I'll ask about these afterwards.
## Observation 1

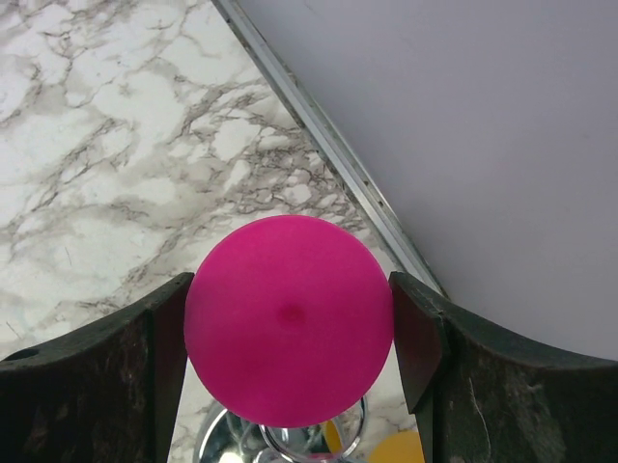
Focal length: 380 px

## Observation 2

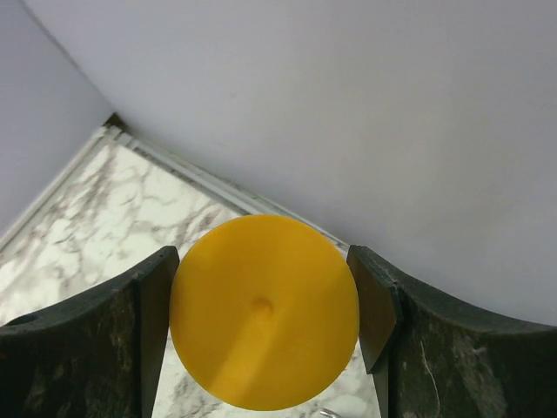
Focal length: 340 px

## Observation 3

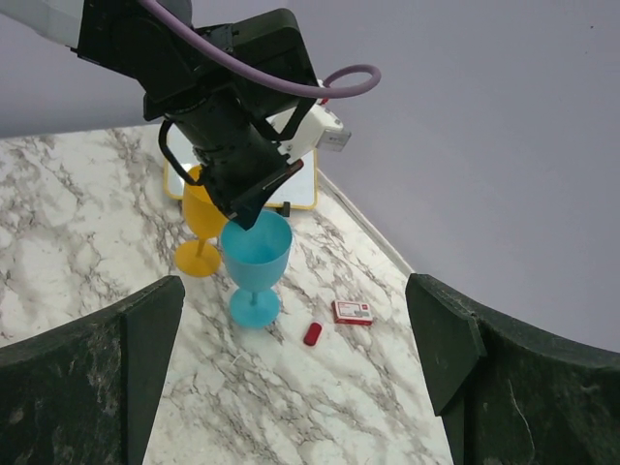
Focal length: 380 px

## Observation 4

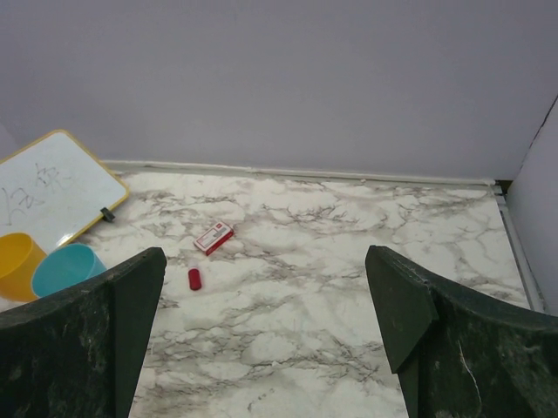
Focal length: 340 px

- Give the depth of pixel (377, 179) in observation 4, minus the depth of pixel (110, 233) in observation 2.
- 0.220 metres
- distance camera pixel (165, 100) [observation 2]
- ~0.446 metres
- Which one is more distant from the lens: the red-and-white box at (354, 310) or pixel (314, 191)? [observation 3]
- pixel (314, 191)
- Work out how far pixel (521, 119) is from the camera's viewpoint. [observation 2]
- ~0.187 metres
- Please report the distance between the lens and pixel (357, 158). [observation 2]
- ~0.312 metres
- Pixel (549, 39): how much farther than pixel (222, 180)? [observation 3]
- ~0.156 metres
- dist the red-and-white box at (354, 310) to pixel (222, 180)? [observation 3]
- ~0.371 metres
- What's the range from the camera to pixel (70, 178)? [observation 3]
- ~0.637 metres
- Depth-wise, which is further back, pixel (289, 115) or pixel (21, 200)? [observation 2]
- pixel (21, 200)
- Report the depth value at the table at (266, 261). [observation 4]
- ~0.620 metres
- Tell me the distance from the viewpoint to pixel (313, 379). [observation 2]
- ~0.118 metres
